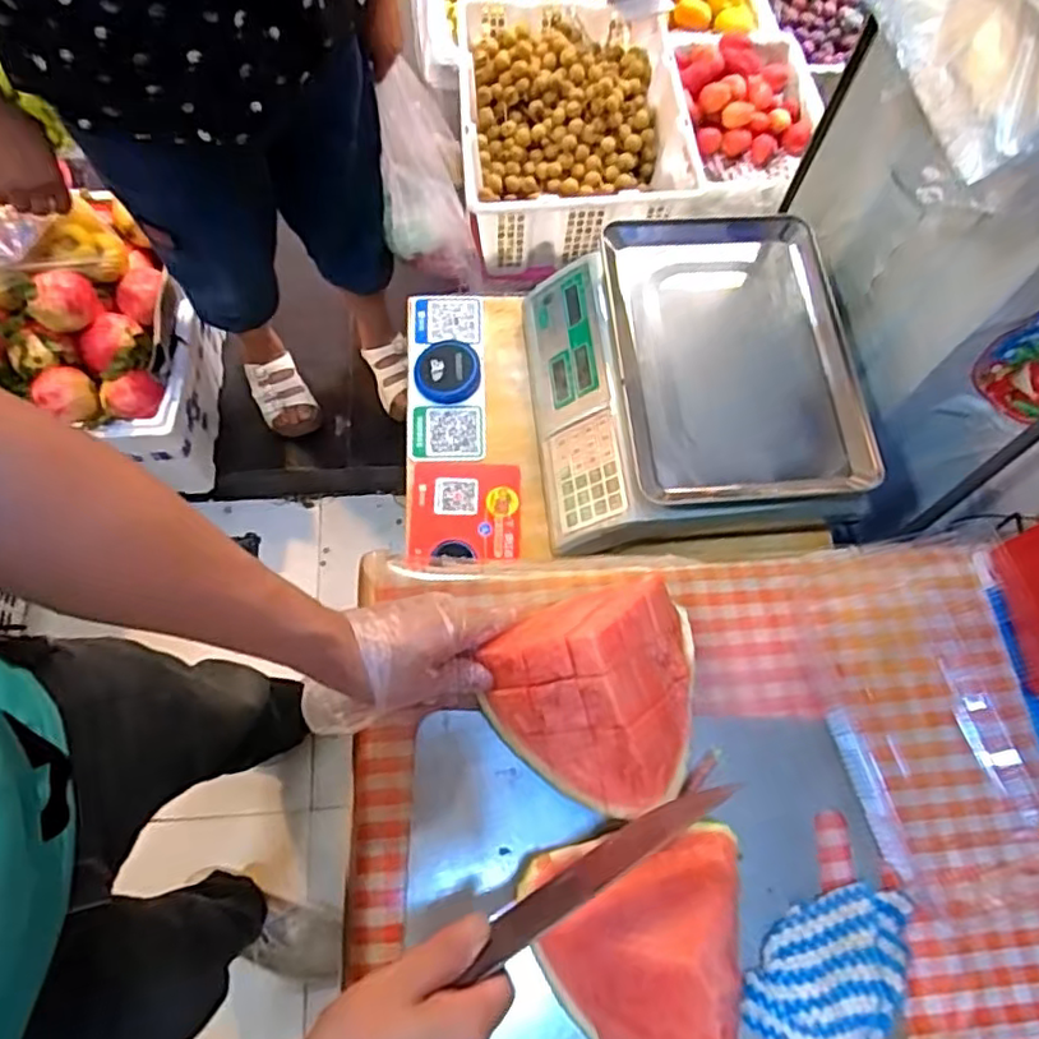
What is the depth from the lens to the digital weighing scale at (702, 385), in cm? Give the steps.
Edges: (529, 385), (860, 385)
Actual span across the view ≈ 36.3 cm
Apparent span = 860 − 529 = 331 px
Focal length ≈ 750 px
Depth = focal length × actual span ÷ apparent span = 750 × 36.3 ÷ 331 = 82.3 cm
